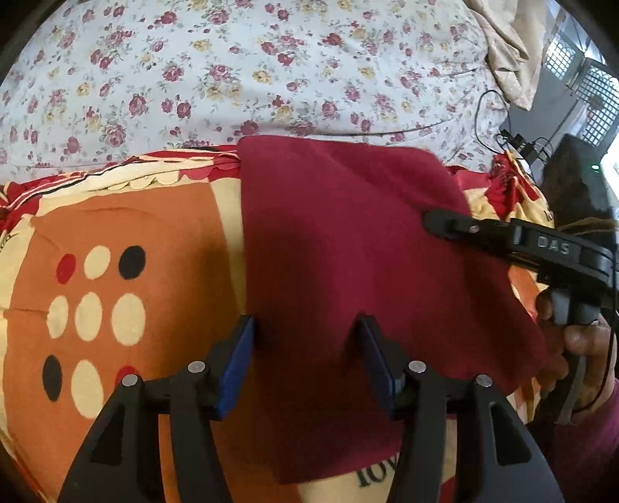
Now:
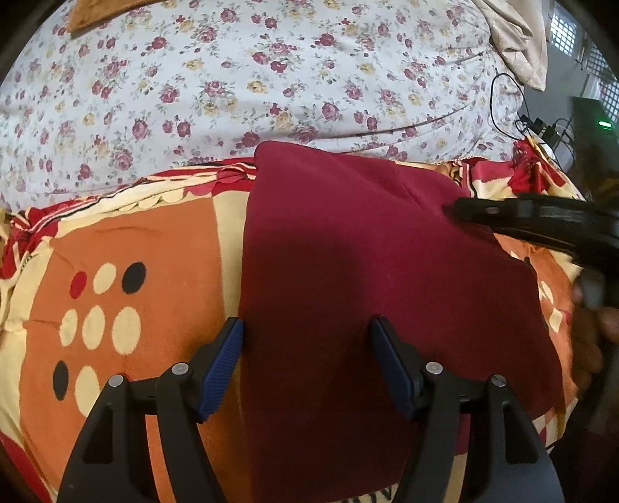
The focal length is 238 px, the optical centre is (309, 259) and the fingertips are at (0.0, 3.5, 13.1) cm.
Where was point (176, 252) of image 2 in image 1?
[176, 237]
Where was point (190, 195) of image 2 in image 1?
[186, 179]
